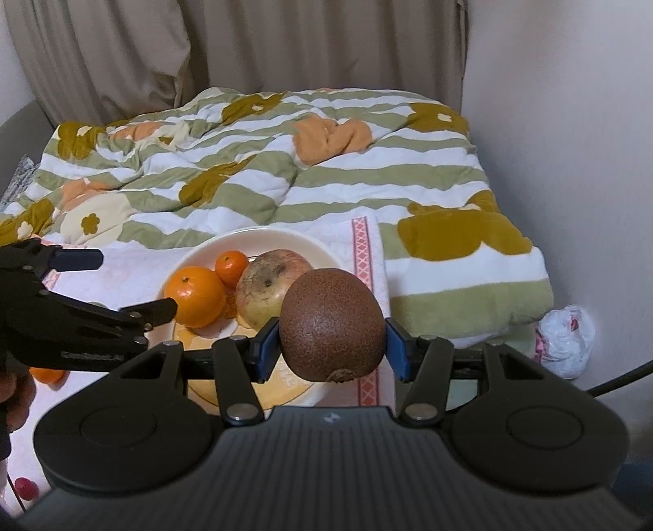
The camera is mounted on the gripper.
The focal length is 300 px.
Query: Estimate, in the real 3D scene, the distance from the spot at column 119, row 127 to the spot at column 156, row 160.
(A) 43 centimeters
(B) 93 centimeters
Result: A
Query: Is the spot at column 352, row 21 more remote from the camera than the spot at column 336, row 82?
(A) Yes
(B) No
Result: B
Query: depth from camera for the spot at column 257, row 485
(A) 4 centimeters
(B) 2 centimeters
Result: A
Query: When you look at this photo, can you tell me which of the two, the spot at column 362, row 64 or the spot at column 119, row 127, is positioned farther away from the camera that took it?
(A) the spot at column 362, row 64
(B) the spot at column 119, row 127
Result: A
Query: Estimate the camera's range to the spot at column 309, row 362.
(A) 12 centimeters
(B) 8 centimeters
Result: A
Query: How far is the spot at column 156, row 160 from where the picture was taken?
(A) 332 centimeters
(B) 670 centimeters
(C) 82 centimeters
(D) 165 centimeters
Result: C
